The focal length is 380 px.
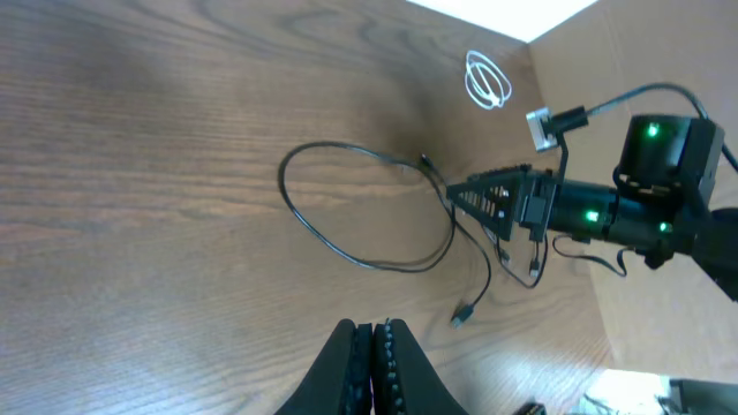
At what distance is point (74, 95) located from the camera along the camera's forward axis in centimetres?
33.1

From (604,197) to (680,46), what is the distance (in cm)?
60.0

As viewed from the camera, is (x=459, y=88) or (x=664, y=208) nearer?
(x=664, y=208)

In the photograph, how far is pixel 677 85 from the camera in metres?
0.722

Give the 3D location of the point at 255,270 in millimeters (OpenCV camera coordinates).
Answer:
(-124, 66, 398)

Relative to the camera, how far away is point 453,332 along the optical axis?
22.14 inches

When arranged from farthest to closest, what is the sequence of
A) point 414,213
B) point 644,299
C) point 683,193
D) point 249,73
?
point 644,299
point 414,213
point 249,73
point 683,193

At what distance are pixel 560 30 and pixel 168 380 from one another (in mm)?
1015

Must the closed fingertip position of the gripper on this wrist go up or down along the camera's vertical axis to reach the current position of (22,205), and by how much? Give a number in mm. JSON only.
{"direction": "up", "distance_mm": 35}

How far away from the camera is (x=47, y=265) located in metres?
0.296

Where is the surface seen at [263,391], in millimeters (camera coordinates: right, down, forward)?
(-110, 186, 377)

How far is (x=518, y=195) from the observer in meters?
0.344

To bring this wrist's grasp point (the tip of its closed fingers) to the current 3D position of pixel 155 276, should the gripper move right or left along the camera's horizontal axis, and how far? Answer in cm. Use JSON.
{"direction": "left", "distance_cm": 19.7}

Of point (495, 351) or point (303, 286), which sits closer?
point (303, 286)

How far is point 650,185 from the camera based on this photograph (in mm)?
341

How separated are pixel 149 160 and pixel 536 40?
0.922 m

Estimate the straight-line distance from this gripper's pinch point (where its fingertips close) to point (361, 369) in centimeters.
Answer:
1.7

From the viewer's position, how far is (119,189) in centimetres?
33.7

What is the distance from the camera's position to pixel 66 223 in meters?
0.308

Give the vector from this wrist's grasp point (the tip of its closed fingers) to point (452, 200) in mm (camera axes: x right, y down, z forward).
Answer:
(86, -42, 299)

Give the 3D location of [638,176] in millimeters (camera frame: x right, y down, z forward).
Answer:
(246, -29, 342)

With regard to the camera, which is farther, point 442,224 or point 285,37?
point 442,224

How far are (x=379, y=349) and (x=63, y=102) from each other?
0.386 m

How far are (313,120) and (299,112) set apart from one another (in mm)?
21

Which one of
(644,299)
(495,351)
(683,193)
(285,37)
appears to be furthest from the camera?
(644,299)

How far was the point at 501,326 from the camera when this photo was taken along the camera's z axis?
24.95 inches

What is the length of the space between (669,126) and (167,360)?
490 mm
